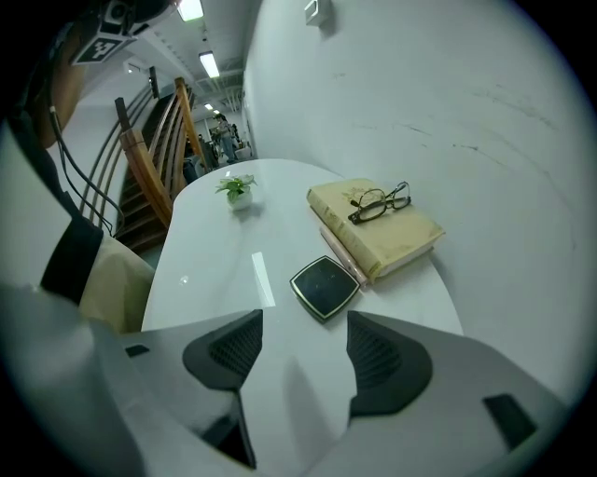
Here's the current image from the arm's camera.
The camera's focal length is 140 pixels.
**Question:** If I'm looking through this camera, how far away is point (222, 309)? Tell me briefly.
**Answer:** The camera is separated from point (222, 309) by 16.1 cm.

**Question:** Find the distance between the slim pink pencil at (343, 257) and the camera. Use a full sentence.
**Answer:** The estimated depth of the slim pink pencil at (343, 257) from the camera is 19.2 cm.

**Question:** Estimate the distance from the camera to point (289, 367). Use a full sentence.
**Answer:** In this image, the depth of point (289, 367) is roughly 11.5 cm.

